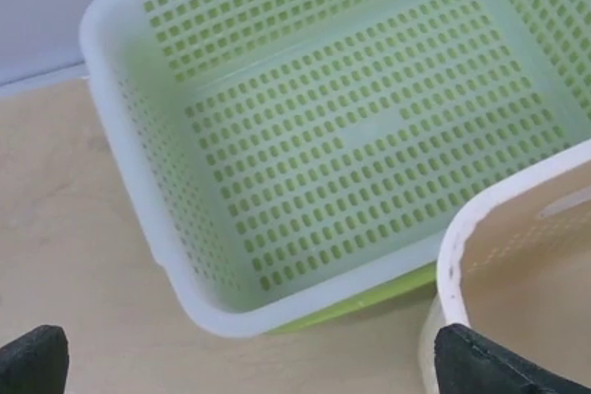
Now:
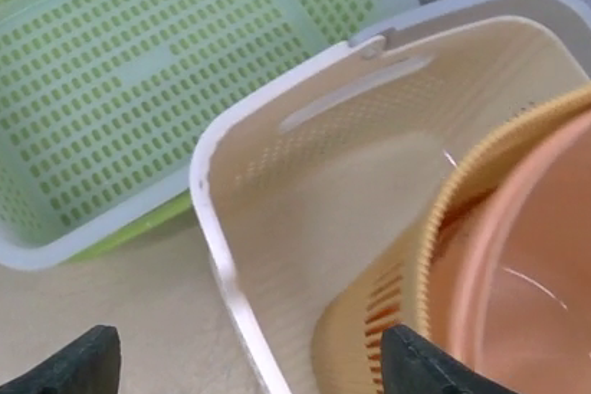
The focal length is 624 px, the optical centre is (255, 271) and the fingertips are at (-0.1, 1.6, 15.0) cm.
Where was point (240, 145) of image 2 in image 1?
[496, 228]
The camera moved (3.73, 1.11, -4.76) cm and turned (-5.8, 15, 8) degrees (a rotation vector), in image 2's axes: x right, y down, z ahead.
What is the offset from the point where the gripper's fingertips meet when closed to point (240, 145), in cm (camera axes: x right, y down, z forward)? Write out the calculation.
Match in image 1: (496, 228)
Lens distortion: small
With the camera's turn undone = (496, 228) rotated by (5.8, -15, -8) degrees = (312, 148)
Shift in x = 312 − 240 = 72 px
Pixels from centre = 312 − 255 = 57 px
Depth = (focal length × move right − pixels from centre × move ahead) ÷ shift = (624 × 3.73 − 57 × (-4.76)) ÷ 72 = (2327.52 − (-271.32)) ÷ 72 = 2598.84 ÷ 72 = 36.1 cm
Right of the camera = (x − centre x) × depth ÷ focal length = (240 − 255) × 36.1 ÷ 624 = -0.9 cm
Down from the camera = (y − centre y) × depth ÷ focal length = (145 − 271) × 36.1 ÷ 624 = -7.3 cm
From the fingertips = (right, down, depth) − fingertips = (-0.9, -7.3, 36.1) − (-0.1, 1.6, 15.0) = (-0.8, -8.9, 21.1) cm
Would the fingertips close on that exact spot? no
